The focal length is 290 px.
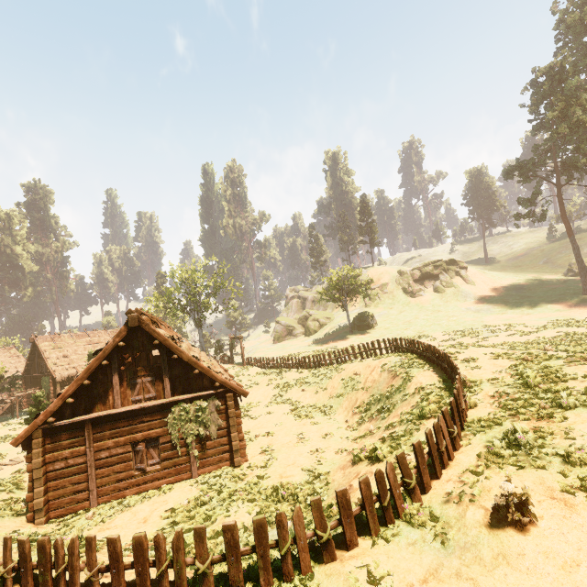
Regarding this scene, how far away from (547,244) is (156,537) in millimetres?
90230

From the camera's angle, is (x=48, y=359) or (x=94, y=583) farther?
(x=48, y=359)

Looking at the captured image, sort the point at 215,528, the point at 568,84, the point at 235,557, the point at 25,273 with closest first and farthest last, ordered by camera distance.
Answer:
the point at 235,557 < the point at 215,528 < the point at 568,84 < the point at 25,273

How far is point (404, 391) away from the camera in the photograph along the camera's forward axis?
15.4 metres

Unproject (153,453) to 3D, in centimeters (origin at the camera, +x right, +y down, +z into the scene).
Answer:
(-630, 721, 1323)

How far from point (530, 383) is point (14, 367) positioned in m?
61.3

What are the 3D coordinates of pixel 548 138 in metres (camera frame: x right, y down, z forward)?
(35.15, -21.34, 40.53)

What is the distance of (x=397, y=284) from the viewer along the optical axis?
5606cm

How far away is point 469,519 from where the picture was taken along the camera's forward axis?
6.03m

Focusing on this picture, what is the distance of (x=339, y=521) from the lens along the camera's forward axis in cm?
631

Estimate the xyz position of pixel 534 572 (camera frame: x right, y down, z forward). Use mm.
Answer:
(3961, 4594, 4828)

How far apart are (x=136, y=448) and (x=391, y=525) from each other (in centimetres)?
1127

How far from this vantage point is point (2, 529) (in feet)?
34.2

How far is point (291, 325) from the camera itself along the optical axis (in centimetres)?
5962

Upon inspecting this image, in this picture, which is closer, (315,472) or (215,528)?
(215,528)

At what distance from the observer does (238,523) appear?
9859 millimetres

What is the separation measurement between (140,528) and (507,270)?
7392cm

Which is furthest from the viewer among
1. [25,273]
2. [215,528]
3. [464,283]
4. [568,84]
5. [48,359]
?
[25,273]

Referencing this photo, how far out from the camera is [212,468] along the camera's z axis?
13773 mm

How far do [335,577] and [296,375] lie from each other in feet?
72.2

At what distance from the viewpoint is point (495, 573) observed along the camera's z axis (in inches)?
194

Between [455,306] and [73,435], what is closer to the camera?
[73,435]

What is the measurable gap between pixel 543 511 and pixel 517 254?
8227 centimetres
